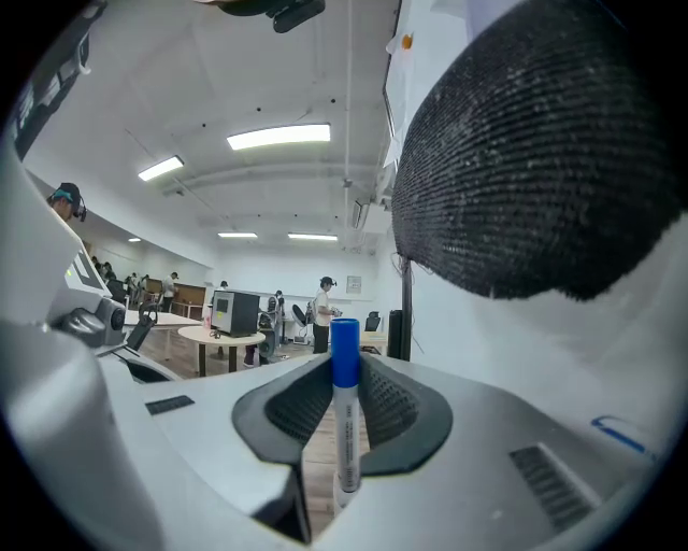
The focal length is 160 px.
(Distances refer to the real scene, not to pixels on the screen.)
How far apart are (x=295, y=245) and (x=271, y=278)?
48.62 inches

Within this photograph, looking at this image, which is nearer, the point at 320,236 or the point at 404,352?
the point at 404,352

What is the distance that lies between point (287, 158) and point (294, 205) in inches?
44.49

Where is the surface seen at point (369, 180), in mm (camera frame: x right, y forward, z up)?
(404, 2657, 1680)

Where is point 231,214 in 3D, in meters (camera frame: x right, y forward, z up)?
(-3.065, 3.658, 1.584)

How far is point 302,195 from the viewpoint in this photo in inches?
121.39

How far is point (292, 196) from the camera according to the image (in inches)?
122.80

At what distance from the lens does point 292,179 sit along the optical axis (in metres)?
2.628

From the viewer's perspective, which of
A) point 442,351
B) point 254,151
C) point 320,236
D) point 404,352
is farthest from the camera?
point 320,236

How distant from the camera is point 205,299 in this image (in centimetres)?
445.5

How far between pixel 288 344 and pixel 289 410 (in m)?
4.581

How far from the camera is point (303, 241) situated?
188.31 inches

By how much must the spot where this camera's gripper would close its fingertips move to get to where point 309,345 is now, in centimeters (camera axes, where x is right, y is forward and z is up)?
(-102.3, 406.4, -191.6)

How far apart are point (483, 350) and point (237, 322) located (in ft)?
6.450

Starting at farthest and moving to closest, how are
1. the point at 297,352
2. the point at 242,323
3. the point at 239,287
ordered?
the point at 239,287 > the point at 297,352 > the point at 242,323

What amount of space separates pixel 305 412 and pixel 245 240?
582.7 cm

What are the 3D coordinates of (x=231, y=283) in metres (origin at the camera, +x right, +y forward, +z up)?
(-3.655, 4.529, -0.301)

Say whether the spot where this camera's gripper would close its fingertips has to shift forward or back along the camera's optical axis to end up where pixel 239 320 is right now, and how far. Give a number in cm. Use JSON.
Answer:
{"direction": "forward", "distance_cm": 143.5}

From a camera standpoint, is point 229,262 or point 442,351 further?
point 229,262

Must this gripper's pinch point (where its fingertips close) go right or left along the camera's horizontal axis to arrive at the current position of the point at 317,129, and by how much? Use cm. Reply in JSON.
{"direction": "left", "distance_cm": 29.4}

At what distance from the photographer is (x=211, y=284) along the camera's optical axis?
14.808ft

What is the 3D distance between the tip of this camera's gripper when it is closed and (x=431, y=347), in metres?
0.076

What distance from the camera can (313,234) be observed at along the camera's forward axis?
13.209ft

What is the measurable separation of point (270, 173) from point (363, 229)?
220.1 cm

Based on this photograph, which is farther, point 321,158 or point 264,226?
point 264,226

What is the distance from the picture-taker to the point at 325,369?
0.314 feet

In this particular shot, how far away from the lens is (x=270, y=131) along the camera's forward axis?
4.338ft
